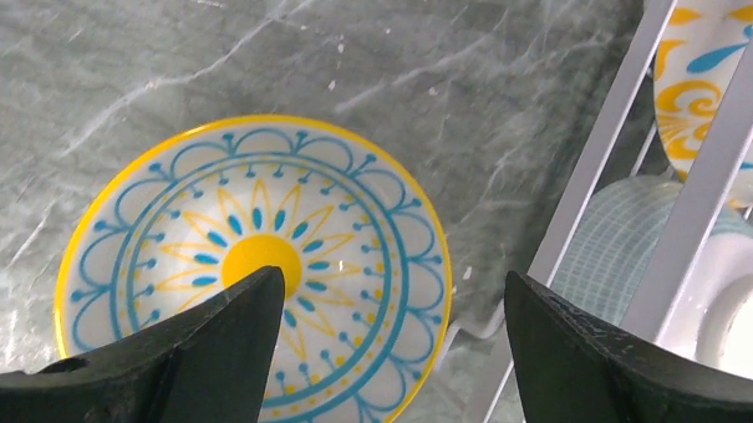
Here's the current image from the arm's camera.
The axial distance from the jaws to the bowl at column 717, row 13 is eleven centimetres.
Straight-line range from the fingertips to the dish rack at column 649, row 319: seven centimetres.
The left/right gap between the gripper fingers and the bowl at column 717, row 13 measures twelve centimetres to the right.
